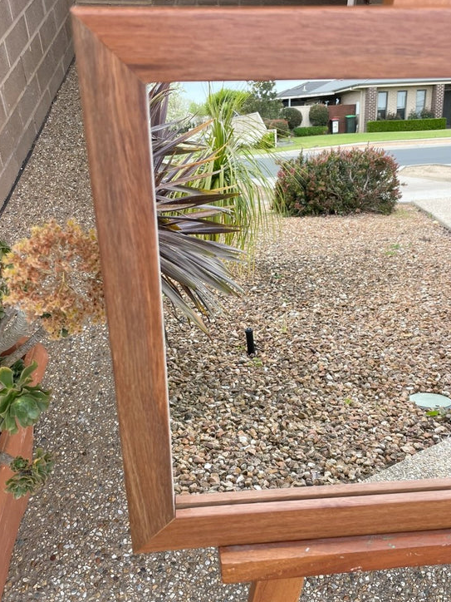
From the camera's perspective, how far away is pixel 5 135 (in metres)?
2.44

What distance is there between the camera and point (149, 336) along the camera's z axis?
647 mm

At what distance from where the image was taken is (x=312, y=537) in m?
0.80

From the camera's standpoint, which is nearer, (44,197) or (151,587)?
(151,587)

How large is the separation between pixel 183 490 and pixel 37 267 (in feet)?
1.27

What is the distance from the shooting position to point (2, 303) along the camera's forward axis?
1103 mm

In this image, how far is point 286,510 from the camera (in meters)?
0.76

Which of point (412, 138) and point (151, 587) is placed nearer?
point (412, 138)

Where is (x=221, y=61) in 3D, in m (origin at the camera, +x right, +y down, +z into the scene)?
(0.00, -0.20, 0.54)

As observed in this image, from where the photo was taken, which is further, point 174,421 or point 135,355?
point 174,421

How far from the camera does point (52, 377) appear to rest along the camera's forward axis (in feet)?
5.86

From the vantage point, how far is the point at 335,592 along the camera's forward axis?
1289mm

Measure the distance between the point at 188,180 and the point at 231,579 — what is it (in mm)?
693

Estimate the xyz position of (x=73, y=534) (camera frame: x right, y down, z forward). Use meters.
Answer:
(-0.34, 0.52, 1.38)

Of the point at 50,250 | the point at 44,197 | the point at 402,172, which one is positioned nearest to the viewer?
the point at 402,172

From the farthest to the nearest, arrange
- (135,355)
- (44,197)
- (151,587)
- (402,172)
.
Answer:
1. (44,197)
2. (151,587)
3. (402,172)
4. (135,355)

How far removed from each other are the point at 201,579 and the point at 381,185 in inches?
36.6

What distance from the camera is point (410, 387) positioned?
2.82ft

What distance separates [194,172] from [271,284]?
270 millimetres

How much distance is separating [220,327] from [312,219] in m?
0.30

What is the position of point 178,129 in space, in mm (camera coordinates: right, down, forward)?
(-65, -241, 902)

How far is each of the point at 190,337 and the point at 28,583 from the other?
70 cm

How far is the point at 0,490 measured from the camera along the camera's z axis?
1176 mm
